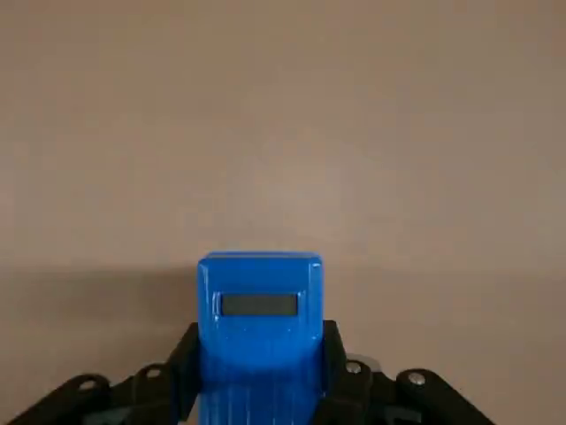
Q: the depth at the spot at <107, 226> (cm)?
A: 22.6 cm
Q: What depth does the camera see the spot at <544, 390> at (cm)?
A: 24.7 cm
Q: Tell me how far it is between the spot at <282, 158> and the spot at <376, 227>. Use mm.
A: 83 mm
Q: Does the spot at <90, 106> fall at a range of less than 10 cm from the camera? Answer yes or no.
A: no
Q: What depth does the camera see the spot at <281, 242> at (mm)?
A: 237 mm
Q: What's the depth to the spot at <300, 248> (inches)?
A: 9.4 in
